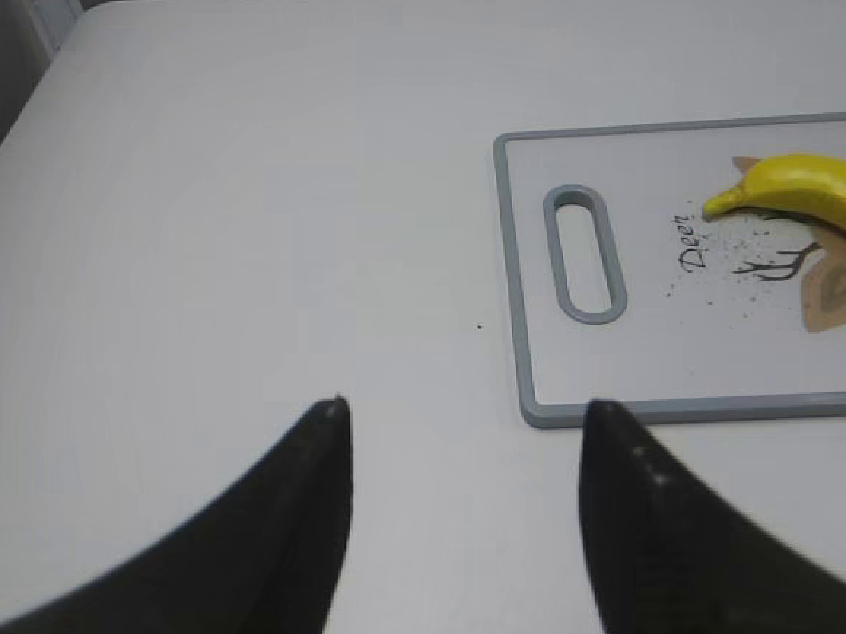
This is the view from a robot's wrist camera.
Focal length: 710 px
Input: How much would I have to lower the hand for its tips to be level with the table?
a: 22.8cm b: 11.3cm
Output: a
